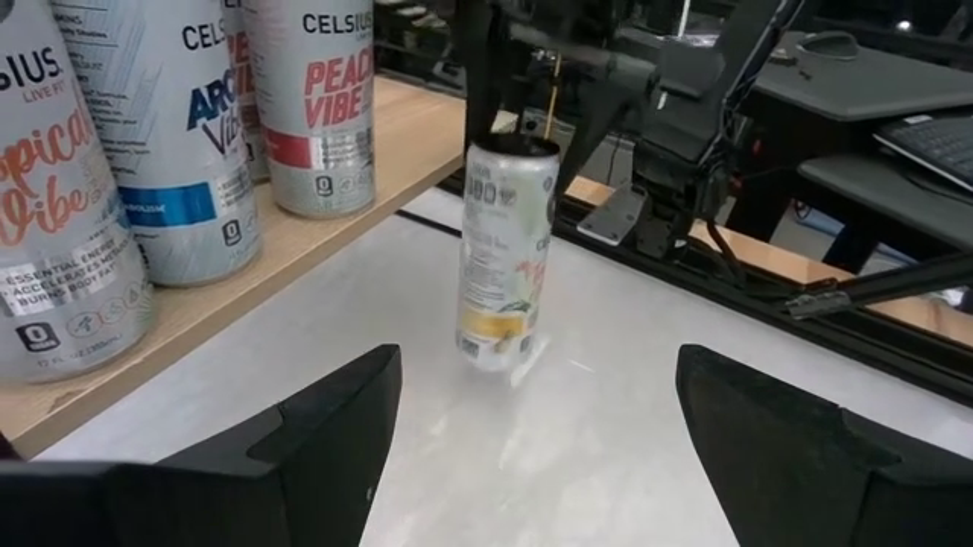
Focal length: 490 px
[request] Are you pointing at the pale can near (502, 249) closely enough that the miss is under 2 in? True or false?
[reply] True
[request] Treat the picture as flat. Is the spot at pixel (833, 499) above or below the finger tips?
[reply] Below
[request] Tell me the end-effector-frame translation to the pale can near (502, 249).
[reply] Left by 0.2 in, down by 1.2 in, forward by 7.5 in
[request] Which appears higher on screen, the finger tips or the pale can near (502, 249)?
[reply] The pale can near (502, 249)
